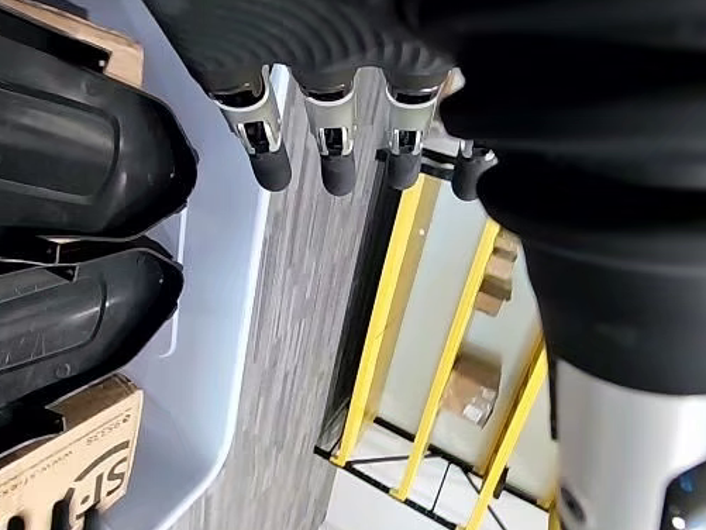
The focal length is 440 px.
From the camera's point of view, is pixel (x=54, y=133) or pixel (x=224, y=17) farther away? Pixel (x=54, y=133) is the farther one.
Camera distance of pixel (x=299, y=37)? Estimated at 8.2 centimetres.
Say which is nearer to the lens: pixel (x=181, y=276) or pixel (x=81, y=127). Pixel (x=81, y=127), I think.
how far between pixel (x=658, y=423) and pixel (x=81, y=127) Just about 31.6 centimetres.
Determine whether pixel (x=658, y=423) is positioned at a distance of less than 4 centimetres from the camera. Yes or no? no
